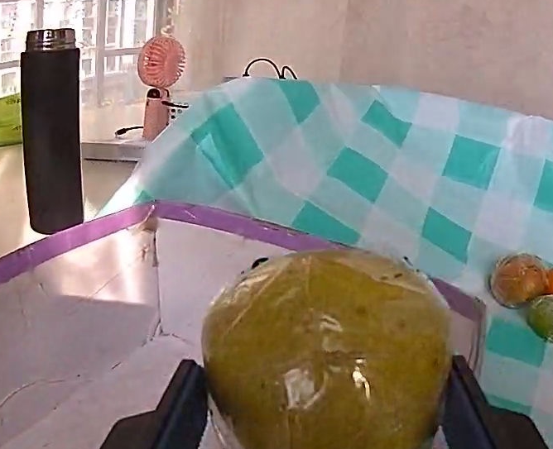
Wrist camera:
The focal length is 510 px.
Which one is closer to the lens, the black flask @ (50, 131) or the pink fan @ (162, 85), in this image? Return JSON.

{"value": "black flask"}

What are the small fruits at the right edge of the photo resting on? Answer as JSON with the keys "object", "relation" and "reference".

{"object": "small fruits", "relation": "on", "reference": "checked cloth"}

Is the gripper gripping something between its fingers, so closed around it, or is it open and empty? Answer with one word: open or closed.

Closed

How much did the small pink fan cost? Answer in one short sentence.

The photo can't show what the fan cost.

